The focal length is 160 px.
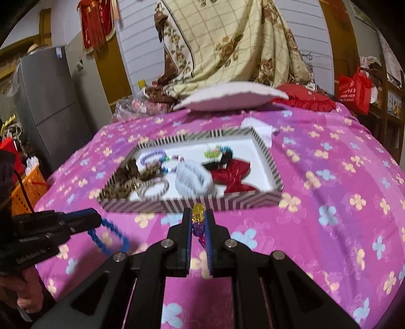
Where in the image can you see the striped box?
[192,202]

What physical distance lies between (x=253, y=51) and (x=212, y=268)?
1002mm

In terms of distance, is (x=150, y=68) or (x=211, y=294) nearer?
(x=211, y=294)

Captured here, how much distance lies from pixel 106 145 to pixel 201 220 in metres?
0.661

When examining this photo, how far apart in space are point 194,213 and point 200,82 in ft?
3.138

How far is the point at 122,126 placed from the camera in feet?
2.651

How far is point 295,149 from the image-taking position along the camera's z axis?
0.314 metres

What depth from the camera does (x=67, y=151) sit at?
40.71 inches

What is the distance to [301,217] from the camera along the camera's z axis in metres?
0.182

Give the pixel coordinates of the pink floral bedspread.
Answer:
(341,177)

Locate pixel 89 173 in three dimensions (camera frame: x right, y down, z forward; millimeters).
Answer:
(-360, 1, 439)

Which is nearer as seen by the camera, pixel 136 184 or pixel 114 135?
pixel 136 184

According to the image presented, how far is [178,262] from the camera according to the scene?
6.8 cm

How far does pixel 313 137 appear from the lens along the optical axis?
0.340 meters

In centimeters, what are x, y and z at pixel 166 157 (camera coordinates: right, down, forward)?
(-7.5, -4.0, 39.1)

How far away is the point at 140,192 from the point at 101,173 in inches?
8.67

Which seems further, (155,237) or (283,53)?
(283,53)

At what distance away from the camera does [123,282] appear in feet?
0.175

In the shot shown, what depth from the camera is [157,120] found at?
2.370 ft
